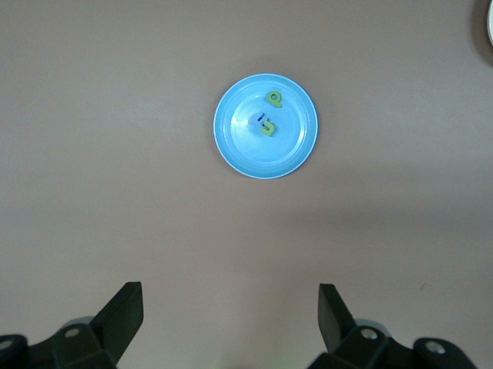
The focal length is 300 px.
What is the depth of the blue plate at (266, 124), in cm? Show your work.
Real size ≈ 20.0 cm
Edges: (265, 74), (265, 178)
Apparent size = 178 − 74 = 104 px
Distance = focal length × real size ÷ apparent size = 300 × 20.0 ÷ 104 = 57.7 cm
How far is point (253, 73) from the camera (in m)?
0.58
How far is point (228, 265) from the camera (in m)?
0.65
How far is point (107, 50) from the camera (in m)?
0.58
